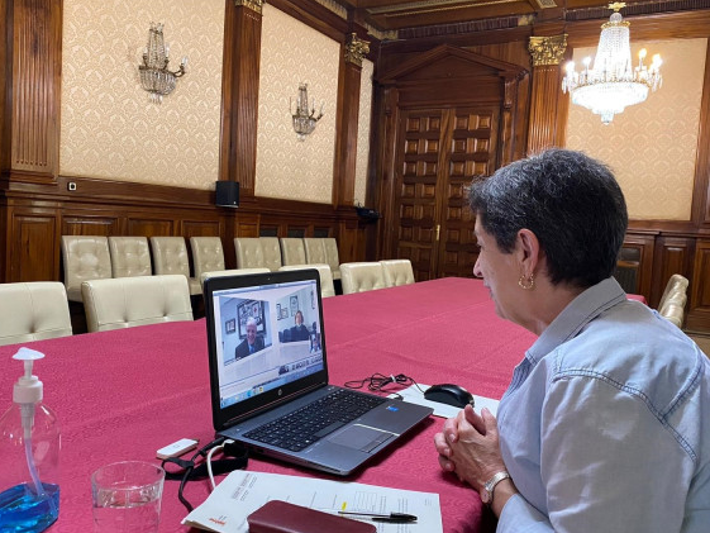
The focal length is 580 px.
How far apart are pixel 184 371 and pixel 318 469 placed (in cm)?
65

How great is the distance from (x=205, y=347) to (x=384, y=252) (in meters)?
6.50

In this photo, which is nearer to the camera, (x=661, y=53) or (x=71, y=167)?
(x=71, y=167)

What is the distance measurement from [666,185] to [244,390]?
6800 millimetres

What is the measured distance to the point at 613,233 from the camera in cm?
91

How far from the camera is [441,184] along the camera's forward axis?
25.2 ft

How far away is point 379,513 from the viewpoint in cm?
79

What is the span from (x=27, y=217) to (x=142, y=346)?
116 inches

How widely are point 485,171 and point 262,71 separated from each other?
306 cm

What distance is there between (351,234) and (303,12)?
2.74 metres

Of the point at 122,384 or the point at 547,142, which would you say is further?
the point at 547,142

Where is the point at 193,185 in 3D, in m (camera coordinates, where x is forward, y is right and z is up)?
(5.38, -1.51, 0.76)

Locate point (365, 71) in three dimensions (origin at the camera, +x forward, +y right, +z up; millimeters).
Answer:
(7815, 133, 2613)

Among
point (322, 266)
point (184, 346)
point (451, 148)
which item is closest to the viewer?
point (184, 346)

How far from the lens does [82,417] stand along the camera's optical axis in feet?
3.61

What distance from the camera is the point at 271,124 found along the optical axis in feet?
20.4

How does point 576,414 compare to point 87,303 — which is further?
point 87,303

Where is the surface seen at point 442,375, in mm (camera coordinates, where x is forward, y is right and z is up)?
(1602, 239, -299)

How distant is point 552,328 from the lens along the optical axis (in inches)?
36.6

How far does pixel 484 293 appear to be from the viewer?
3.43 metres

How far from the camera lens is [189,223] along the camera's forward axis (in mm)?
5310

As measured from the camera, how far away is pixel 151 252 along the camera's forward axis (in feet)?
15.9

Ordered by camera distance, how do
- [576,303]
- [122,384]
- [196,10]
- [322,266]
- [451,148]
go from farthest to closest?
[451,148] > [196,10] > [322,266] > [122,384] > [576,303]
